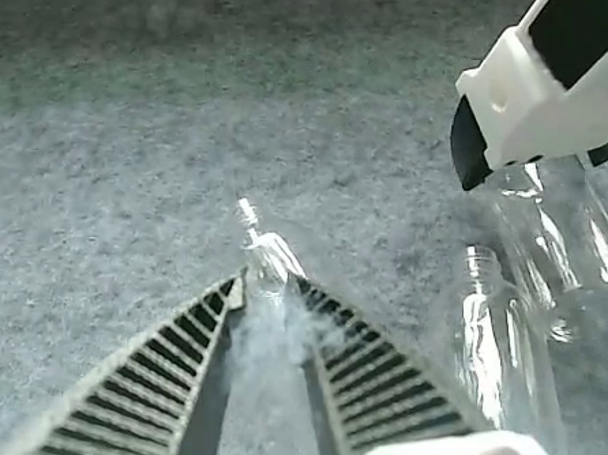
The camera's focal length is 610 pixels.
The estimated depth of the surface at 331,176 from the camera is 12.0 inches.
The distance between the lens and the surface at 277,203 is 11.5 inches.
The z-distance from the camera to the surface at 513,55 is 7.8 inches.
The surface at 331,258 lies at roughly 10.8 inches from the camera.
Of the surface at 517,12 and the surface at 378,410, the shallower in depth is the surface at 378,410.
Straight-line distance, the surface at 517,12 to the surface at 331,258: 9.4 inches.
